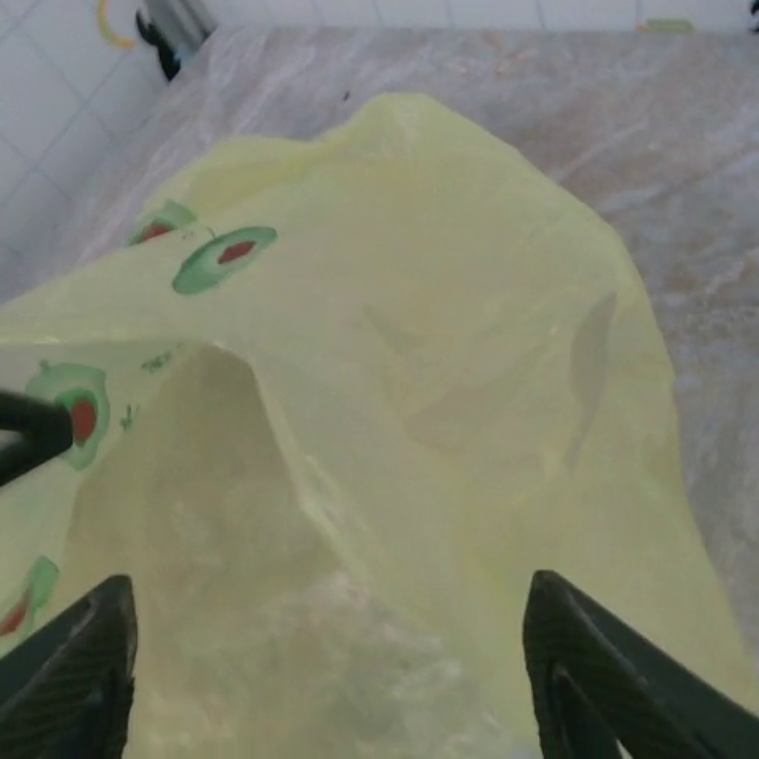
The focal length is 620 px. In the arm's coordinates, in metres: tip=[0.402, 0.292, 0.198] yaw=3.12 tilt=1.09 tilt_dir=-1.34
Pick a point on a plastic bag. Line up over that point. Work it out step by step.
Plastic bag: at (451, 449)
Going straight down, the gripper lands at: (547, 709)
Gap right in the picture ≈ -0.022 m
Gap up in the picture ≈ 0.112 m
Picture right, in the arm's axes = (cos(yaw), sin(yaw)) = (cos(3.12), sin(3.12)) = (-1.000, 0.022)
Picture up, in the arm's axes = (-sin(yaw), cos(yaw)) = (-0.022, -1.000)
Move = gap right × picture right + gap up × picture up = -0.022 × (-1.000, 0.022) + 0.112 × (-0.022, -1.000) = (0.020, -0.112) m
Goal = tip + move = (0.402, 0.292) + (0.020, -0.112) = (0.422, 0.180) m
Length of the move = √(0.020² + (-0.112)²) = 0.114 m
Lined up already (within 0.02 m)? 0.114 ≥ 0.02, so no
